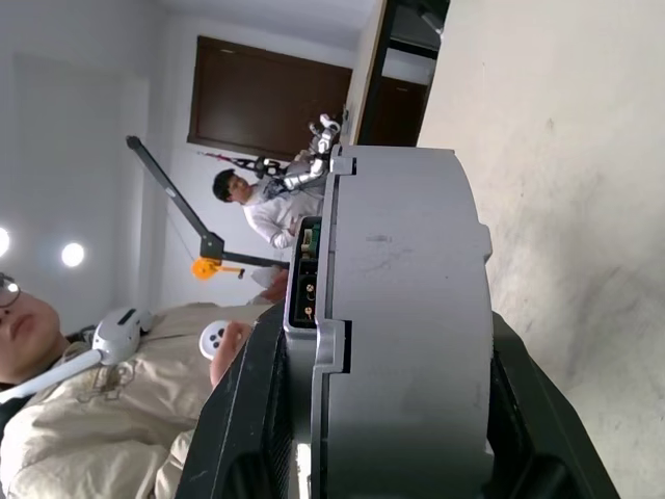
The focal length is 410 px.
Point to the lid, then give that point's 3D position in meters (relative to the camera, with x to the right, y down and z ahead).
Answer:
(405, 281), at (0.013, 0.005, 0.067)

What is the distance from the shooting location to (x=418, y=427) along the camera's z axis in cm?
6.1

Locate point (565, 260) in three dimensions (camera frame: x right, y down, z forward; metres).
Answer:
(0.132, 0.007, 0.223)

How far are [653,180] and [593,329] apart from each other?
0.236ft

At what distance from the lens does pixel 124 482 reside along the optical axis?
1.926ft

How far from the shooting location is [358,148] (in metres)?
0.089

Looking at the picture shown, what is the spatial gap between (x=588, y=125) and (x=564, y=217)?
5.2 centimetres

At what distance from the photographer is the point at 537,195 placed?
26.1 centimetres

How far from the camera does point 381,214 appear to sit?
0.243ft

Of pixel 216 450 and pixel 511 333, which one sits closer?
pixel 216 450

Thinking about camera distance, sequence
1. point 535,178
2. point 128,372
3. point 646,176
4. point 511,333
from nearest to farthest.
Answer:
1. point 511,333
2. point 646,176
3. point 535,178
4. point 128,372

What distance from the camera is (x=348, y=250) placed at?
0.227 feet

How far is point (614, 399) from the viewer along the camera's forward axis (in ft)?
0.574

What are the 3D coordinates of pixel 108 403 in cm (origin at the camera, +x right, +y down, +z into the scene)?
(-40.1, 28.7, 74.8)

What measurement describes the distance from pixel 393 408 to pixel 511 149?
0.292 meters

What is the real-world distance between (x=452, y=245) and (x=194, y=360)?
2.638ft

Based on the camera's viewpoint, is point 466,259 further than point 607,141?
No

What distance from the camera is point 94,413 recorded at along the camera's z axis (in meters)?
0.723
